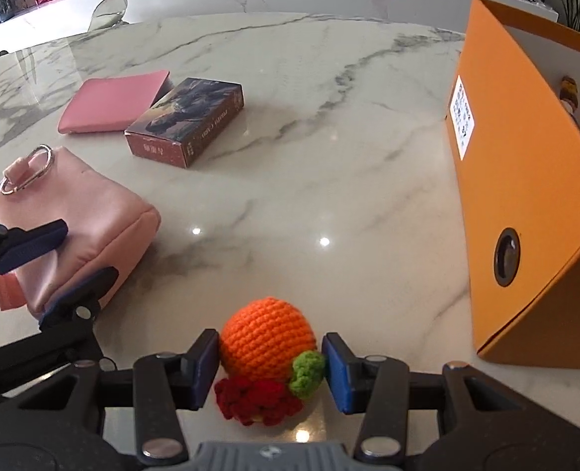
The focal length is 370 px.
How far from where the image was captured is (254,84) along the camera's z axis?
32.8 cm

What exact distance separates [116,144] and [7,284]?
16.3 centimetres

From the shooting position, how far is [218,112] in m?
0.268

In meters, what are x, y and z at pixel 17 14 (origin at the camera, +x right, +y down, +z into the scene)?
(-1.453, -1.239, 1.344)

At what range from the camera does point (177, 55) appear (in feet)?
1.271

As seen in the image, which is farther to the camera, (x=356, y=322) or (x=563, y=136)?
(x=356, y=322)

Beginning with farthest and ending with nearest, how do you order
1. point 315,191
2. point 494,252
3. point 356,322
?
point 315,191, point 356,322, point 494,252

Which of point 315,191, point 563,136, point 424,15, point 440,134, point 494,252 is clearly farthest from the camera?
point 424,15

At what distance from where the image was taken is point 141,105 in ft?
0.929

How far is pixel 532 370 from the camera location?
159 mm

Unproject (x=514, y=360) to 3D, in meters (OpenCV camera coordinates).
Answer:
(0.114, 0.062, 0.156)

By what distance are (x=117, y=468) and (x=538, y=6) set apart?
5.677ft

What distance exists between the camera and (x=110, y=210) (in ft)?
0.585

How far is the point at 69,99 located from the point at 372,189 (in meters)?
0.342

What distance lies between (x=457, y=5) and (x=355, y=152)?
1.371m

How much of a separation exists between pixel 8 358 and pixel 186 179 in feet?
0.584

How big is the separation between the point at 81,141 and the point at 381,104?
0.879 ft

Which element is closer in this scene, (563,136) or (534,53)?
(563,136)

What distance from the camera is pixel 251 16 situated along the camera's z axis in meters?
0.458

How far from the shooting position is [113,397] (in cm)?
7.9

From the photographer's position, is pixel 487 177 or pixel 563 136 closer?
pixel 563 136

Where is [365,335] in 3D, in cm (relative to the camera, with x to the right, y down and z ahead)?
(3.8, 4.9, 17.8)

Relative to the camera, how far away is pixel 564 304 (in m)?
0.112
